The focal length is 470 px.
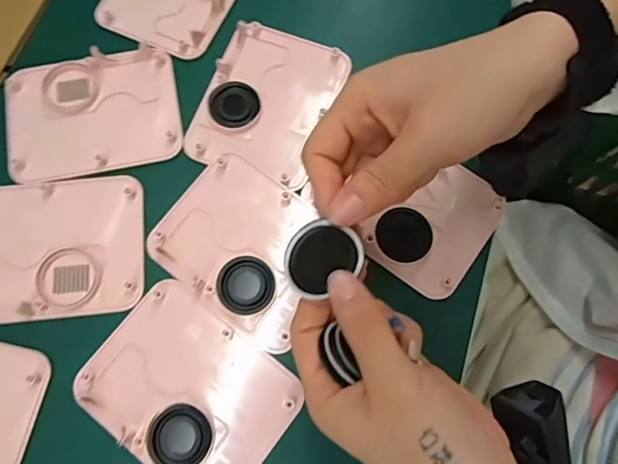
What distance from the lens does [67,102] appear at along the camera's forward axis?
35.1 centimetres

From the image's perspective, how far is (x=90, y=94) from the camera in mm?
354

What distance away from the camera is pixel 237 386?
11.98 inches

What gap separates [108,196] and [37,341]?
10.7 cm

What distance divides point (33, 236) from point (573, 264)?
439 millimetres

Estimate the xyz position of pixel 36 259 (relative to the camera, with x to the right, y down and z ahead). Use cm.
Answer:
(-18.8, 1.9, 31.9)

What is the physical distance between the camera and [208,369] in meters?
0.308

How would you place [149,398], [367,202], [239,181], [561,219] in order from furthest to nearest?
[561,219], [239,181], [149,398], [367,202]

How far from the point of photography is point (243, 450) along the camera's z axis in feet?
0.958

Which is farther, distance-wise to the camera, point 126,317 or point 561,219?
point 561,219

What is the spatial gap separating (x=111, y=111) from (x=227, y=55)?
99mm

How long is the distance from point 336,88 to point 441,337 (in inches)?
7.80

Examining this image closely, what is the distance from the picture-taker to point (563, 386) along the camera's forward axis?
1.292 ft

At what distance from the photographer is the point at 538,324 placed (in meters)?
0.435

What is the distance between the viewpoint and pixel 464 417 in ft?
0.658

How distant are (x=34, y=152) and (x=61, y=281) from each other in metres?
0.101

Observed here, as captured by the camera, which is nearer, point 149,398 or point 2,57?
point 149,398

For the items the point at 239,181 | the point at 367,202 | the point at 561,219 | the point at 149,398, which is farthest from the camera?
the point at 561,219

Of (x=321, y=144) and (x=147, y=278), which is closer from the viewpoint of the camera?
(x=321, y=144)

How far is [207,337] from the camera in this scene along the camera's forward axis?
31.1 cm

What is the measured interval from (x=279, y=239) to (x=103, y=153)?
14.6 centimetres

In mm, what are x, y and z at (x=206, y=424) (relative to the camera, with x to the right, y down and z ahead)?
(-65, 121, 295)

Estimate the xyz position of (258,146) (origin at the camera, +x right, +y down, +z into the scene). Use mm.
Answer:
(-38, -64, 348)
